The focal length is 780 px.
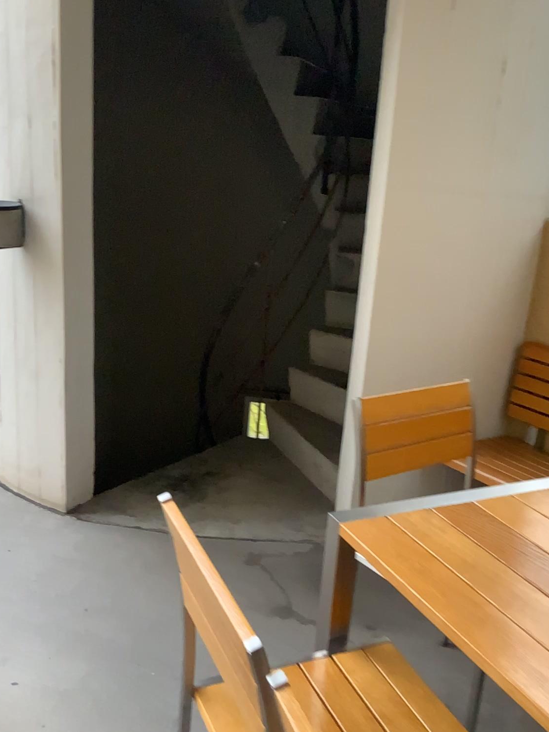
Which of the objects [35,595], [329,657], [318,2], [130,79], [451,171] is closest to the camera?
[329,657]

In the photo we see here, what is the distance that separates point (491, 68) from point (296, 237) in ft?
5.39

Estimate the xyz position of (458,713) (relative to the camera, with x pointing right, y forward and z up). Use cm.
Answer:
(52, 218, -98)

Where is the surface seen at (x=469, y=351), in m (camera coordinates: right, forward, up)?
(0.74, 2.96, 0.05)

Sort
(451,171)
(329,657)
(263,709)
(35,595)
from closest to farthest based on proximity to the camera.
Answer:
(263,709) < (329,657) < (35,595) < (451,171)

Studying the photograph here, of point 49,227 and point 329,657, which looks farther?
point 49,227

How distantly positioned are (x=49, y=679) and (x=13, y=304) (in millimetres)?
1471

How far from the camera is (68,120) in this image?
8.94 ft

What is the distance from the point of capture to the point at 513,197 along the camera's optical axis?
288 cm

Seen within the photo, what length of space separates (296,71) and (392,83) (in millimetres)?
1748

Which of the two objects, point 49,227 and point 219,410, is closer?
point 49,227

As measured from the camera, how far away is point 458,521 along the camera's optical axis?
161 centimetres

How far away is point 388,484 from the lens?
2.27m

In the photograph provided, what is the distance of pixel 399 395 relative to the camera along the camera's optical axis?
2.14 metres

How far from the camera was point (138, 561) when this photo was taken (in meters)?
2.73

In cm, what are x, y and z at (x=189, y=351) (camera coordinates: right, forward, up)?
(-42, 393, 7)

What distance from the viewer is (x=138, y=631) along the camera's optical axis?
7.70ft

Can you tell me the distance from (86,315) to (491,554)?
190cm

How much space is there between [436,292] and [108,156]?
105 inches

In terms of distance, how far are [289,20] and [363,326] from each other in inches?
83.4

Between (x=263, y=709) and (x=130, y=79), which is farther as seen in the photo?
(x=130, y=79)

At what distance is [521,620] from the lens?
1.27 m

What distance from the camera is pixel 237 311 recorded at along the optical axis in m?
3.96
